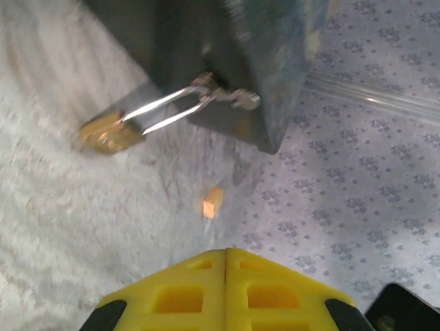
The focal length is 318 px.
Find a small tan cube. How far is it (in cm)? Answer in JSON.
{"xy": [214, 202], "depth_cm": 40.8}
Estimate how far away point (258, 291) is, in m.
0.07
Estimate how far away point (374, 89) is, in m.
0.82
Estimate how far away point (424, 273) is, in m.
0.63
